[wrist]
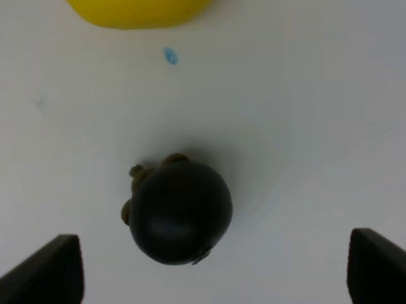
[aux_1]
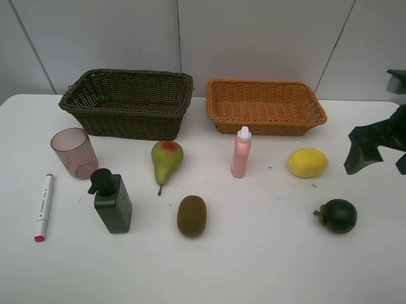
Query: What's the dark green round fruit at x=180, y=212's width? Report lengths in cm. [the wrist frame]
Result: 5.8
